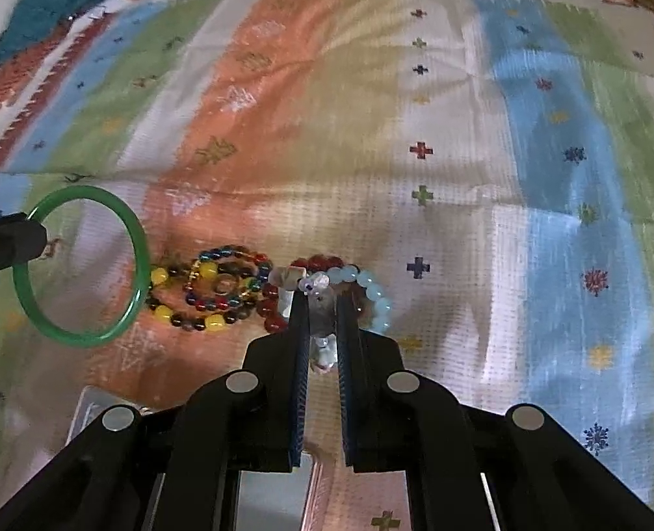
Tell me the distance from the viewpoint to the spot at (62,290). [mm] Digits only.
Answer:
294
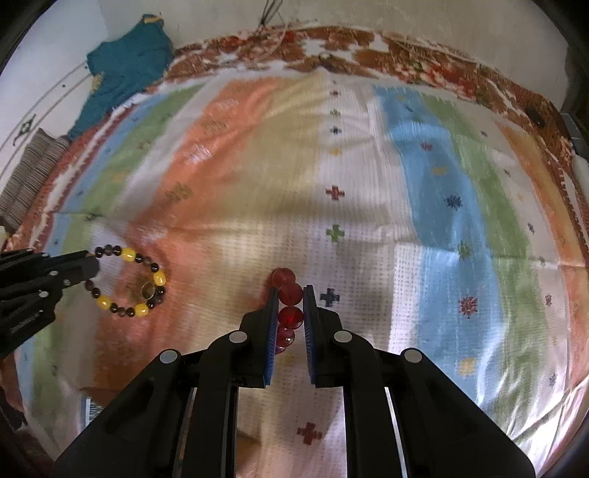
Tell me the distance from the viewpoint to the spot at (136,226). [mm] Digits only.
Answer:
214
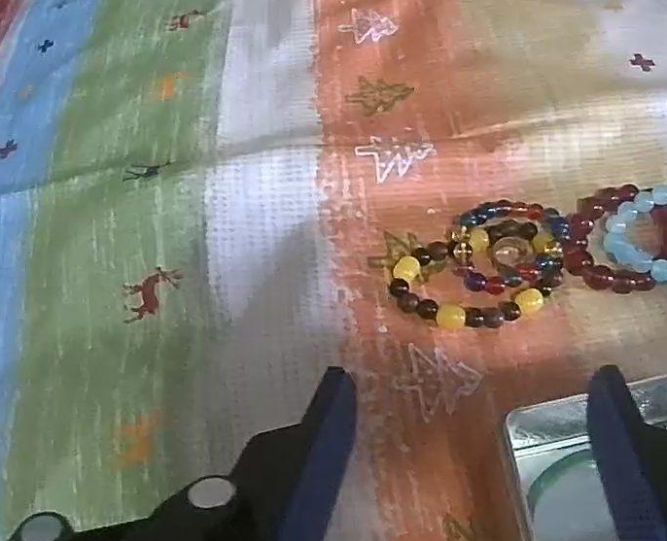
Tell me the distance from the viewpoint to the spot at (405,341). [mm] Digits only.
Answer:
280
